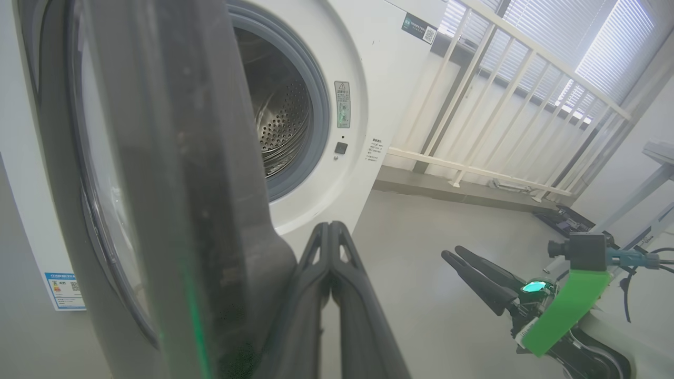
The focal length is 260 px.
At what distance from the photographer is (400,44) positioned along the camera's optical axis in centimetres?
38.1

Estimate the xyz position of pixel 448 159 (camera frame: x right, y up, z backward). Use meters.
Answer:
(0.693, 0.146, -1.579)

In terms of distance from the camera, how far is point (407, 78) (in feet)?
1.336

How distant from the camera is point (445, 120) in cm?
139.8

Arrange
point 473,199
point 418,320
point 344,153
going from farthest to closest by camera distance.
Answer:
point 473,199 → point 418,320 → point 344,153

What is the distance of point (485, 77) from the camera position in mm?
1352

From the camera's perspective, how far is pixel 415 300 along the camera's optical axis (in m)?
0.846

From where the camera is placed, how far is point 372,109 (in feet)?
1.406

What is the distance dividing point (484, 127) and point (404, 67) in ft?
4.487

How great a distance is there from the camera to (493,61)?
1312 millimetres

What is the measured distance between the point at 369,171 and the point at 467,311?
71.8 cm

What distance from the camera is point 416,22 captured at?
36.4 centimetres

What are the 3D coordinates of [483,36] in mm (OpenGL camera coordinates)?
(708, 707, -1208)

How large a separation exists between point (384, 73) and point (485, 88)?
50.27 inches

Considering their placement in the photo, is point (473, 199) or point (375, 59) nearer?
point (375, 59)

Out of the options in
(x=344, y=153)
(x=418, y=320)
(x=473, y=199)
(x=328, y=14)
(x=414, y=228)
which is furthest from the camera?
(x=473, y=199)

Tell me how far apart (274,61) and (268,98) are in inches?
2.65

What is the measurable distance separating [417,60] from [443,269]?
34.81 inches

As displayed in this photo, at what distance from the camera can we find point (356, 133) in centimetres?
45.9

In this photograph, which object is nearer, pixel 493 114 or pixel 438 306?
pixel 438 306

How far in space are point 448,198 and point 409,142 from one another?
0.468m

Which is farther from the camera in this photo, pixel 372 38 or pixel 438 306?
pixel 438 306

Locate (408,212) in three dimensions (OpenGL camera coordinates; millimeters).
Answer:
(373, -148, -1329)
